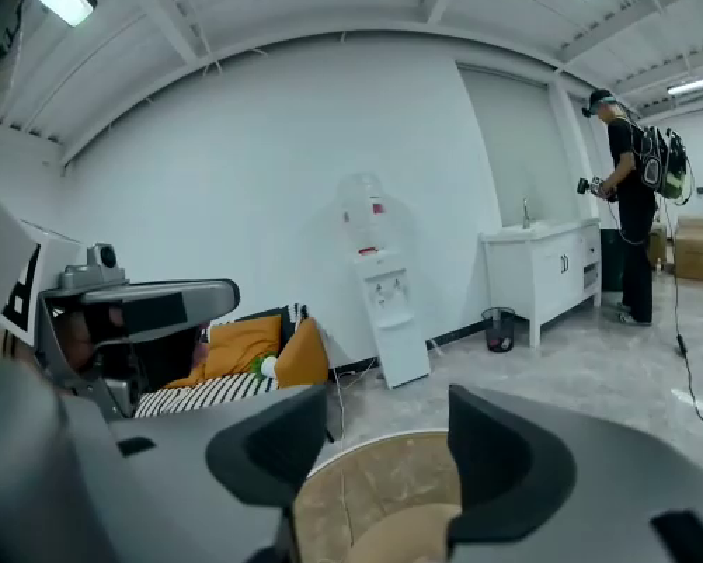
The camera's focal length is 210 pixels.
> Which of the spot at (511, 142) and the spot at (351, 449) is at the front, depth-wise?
The spot at (351, 449)
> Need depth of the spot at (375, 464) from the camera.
1.5 ft
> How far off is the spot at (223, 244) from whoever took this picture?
4.9 ft
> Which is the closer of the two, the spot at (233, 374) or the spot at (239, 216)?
The spot at (233, 374)
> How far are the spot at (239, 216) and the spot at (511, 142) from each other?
8.7 ft
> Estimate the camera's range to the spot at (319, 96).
4.4 ft
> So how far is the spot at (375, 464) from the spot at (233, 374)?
3.6 ft
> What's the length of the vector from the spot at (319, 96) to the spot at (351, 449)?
6.8 ft
